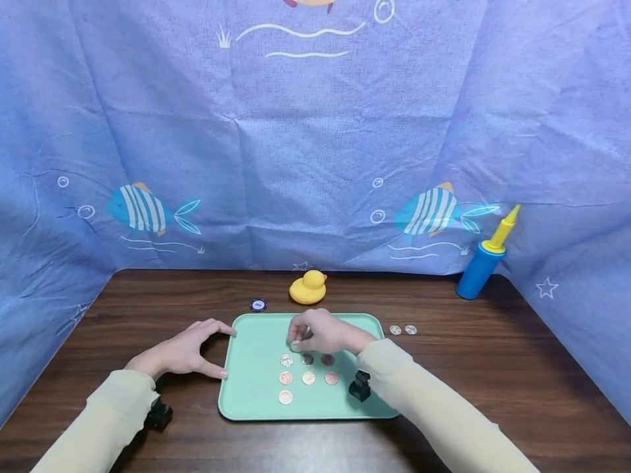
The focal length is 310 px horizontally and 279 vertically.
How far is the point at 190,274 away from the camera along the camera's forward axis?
0.760m

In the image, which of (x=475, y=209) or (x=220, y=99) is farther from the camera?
(x=475, y=209)

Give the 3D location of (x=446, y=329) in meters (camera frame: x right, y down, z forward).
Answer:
(0.278, 0.221, 0.670)

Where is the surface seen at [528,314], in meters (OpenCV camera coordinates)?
(0.483, 0.198, 0.729)

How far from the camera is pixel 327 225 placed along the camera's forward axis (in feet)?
2.113

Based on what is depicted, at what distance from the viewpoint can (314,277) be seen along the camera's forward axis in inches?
26.91

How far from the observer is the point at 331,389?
53.5cm

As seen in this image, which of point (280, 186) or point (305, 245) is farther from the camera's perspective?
point (305, 245)

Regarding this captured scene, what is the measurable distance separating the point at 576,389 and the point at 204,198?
2.614 ft

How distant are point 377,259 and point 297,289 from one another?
0.674ft

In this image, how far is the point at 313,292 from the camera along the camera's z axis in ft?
2.250

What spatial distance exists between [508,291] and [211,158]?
0.766 meters

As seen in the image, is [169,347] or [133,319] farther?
[133,319]

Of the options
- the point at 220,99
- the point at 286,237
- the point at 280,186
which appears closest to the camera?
the point at 220,99

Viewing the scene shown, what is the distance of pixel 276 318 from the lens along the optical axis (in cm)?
63.6

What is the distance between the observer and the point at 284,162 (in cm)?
55.9

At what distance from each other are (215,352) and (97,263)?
358 mm

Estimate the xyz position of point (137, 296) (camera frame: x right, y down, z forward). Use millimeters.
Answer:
(-413, 153, 679)

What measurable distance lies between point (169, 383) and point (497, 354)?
2.041 ft

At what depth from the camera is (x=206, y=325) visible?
0.549 meters

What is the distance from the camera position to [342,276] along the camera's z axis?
2.581 ft

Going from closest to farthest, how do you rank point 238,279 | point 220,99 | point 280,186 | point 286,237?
point 220,99, point 280,186, point 286,237, point 238,279

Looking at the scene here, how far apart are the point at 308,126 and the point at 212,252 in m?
0.386
